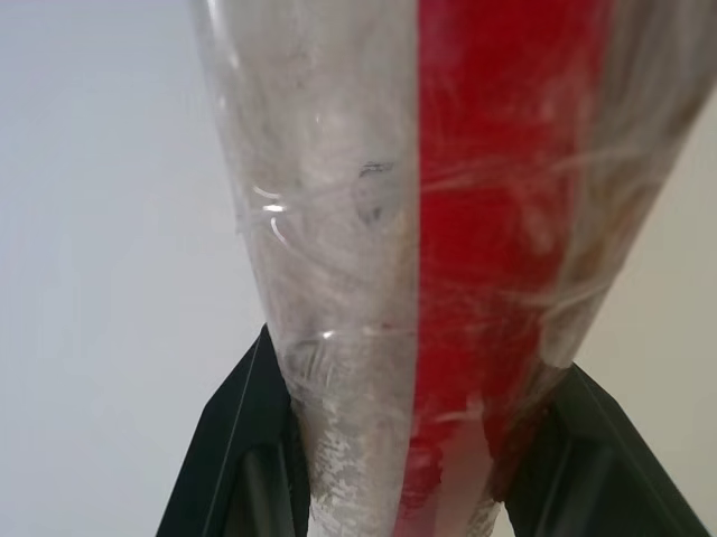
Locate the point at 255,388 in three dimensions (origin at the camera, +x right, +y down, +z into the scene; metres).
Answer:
(-0.016, 0.018, 0.068)

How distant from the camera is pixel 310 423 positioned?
0.224ft

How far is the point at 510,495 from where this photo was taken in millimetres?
73

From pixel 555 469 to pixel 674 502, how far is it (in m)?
0.02

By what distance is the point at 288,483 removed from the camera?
65 mm

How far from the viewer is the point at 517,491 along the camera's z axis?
72 millimetres

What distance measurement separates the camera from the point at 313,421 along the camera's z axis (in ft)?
0.22

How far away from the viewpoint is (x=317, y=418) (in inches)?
2.66

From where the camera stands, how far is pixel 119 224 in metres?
0.30

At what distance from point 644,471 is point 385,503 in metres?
0.04

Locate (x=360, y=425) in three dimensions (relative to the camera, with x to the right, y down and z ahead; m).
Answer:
(0.000, 0.023, 0.065)

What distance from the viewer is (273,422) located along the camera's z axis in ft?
0.21

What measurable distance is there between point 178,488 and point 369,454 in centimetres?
2.7

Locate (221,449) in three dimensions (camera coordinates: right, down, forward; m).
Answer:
(-0.019, 0.025, 0.060)

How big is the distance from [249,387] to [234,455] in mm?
11

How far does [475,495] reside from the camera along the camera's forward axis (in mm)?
70
